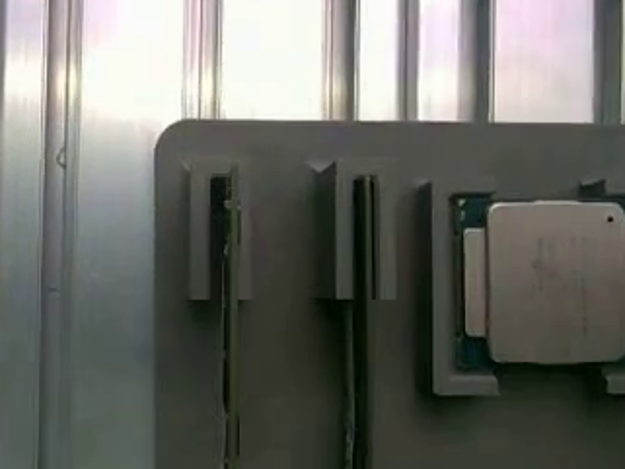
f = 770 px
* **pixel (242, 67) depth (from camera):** 222 mm.
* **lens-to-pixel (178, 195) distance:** 207 mm.
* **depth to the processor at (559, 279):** 212 mm.
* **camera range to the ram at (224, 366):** 202 mm.
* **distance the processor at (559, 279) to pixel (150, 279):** 109 mm.
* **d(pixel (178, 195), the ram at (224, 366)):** 48 mm.
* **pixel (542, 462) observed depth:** 221 mm.
